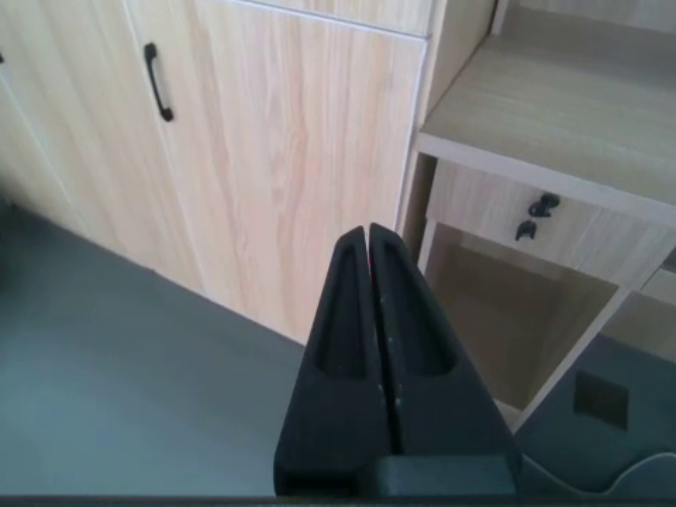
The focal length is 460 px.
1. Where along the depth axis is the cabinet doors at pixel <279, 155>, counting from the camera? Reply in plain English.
The depth is 66.4 cm.
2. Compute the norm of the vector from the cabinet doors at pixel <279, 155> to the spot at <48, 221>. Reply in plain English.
About 93.1 cm apart.
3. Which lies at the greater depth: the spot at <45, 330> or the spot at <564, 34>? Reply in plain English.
My answer is the spot at <45, 330>.
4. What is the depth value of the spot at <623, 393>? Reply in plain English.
Estimated at 103.0 cm.
